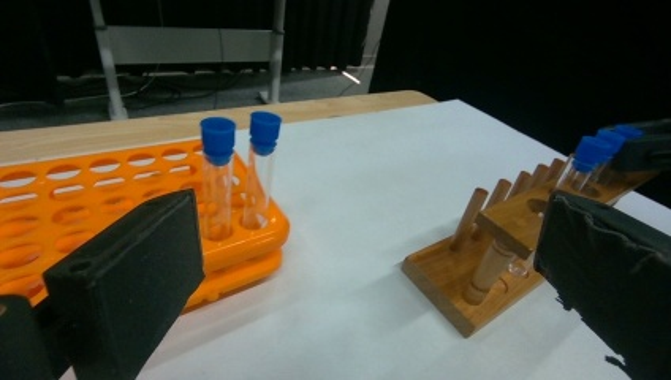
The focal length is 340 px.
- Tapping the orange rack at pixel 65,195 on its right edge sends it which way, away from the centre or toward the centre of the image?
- away from the centre
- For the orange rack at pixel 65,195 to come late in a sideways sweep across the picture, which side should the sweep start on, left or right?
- right
